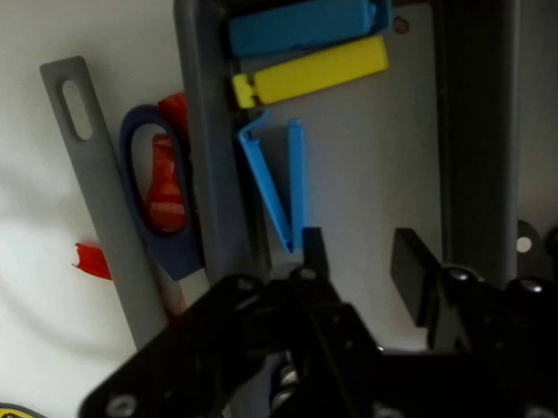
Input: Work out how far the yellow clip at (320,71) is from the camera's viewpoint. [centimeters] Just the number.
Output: 17.2
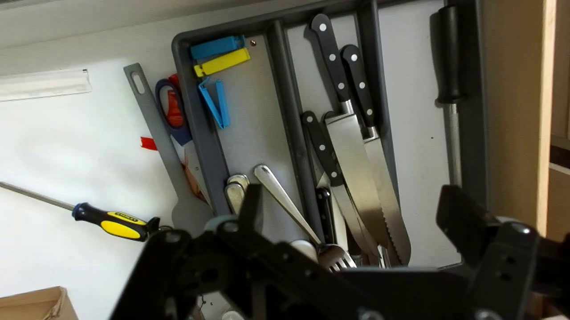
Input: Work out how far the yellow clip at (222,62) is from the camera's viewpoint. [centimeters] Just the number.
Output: 37.3
